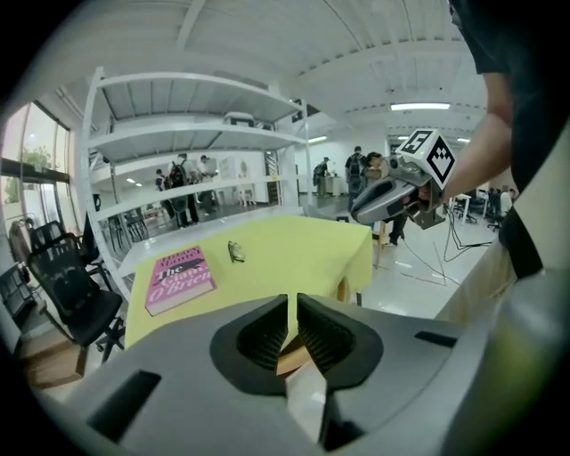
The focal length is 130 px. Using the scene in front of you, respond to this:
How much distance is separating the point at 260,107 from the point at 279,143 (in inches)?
18.08

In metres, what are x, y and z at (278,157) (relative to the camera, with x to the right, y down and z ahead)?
(-0.167, -1.035, 1.823)

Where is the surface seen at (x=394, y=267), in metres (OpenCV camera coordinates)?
(1.215, 0.457, 1.296)

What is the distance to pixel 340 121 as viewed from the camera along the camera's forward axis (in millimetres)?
2948

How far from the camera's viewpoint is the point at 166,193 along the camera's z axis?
621mm

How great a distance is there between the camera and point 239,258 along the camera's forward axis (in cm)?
37.2

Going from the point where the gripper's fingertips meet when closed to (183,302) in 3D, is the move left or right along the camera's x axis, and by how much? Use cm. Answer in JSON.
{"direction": "left", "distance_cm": 22.4}

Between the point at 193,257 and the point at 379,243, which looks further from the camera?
the point at 379,243

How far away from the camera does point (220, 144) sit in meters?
1.129

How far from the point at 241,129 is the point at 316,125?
3801 millimetres

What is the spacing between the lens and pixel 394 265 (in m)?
1.325

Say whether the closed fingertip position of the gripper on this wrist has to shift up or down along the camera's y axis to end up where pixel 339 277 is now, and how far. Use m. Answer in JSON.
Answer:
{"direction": "down", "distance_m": 0.065}

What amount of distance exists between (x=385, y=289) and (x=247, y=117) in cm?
207.2

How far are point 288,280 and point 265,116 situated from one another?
6.186ft

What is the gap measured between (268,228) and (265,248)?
0.189 metres

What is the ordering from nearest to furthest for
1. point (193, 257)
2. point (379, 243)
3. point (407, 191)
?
point (407, 191)
point (193, 257)
point (379, 243)

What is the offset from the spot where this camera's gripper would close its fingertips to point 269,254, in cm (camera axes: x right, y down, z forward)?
(-6.9, 2.5, 28.9)

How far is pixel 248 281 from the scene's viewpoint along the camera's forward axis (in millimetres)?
287

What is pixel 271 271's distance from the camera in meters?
0.323

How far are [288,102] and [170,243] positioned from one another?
1.710m

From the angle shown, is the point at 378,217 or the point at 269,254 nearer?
the point at 378,217

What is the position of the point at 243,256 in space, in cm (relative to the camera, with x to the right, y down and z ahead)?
(-14.0, 8.5, 39.2)

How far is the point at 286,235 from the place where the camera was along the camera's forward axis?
0.526 meters

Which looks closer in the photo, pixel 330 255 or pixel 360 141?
pixel 330 255

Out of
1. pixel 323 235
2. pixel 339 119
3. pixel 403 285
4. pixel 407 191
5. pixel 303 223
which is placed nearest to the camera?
pixel 407 191

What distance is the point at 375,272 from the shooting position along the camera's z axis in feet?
4.186

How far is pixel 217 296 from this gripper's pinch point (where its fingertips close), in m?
0.225
